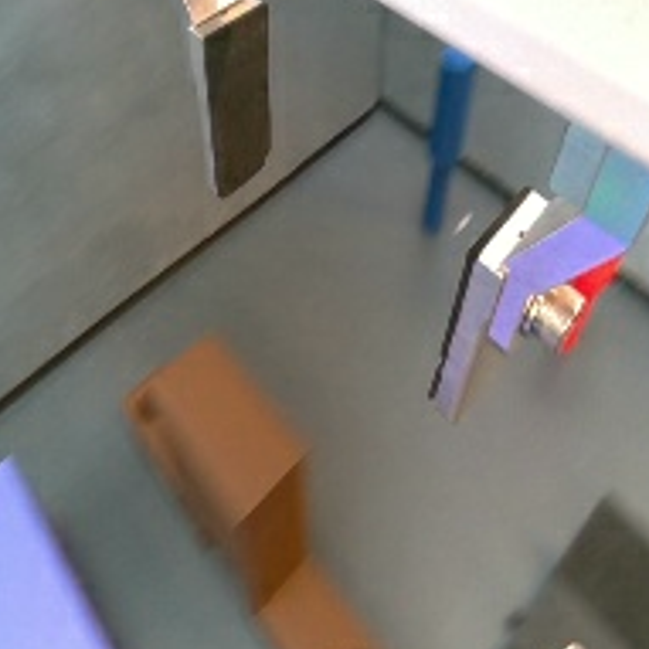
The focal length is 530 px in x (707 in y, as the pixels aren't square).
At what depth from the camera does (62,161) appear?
0.331m

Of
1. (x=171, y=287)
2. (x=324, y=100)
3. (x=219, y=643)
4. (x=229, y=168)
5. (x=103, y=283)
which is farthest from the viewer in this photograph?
(x=324, y=100)

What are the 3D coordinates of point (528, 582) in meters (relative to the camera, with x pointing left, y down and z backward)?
(-0.104, 0.099, -0.269)

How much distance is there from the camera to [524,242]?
10.8 cm

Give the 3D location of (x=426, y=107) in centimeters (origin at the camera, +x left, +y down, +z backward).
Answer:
(-8.4, -13.5, -45.4)

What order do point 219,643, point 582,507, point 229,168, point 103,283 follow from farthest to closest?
point 103,283 → point 582,507 → point 219,643 → point 229,168

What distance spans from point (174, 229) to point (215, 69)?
23.6 centimetres

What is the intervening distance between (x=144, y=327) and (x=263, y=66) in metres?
0.227

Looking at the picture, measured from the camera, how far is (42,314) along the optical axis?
324mm

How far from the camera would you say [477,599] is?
0.869 ft

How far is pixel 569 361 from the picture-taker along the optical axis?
0.341 metres

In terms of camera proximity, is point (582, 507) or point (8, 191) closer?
point (582, 507)

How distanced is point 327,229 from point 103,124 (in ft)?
0.532

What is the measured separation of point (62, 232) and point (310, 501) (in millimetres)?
200

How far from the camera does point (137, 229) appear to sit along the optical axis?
356 mm

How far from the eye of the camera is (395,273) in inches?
14.89

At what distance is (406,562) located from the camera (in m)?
0.274

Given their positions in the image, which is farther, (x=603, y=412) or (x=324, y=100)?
(x=324, y=100)

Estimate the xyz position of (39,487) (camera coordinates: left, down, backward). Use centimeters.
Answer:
(16.2, 6.9, -29.0)

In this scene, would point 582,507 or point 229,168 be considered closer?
point 229,168

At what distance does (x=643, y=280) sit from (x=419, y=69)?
213 millimetres

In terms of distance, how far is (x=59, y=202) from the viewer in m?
0.330

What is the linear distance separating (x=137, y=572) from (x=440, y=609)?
6.14 inches
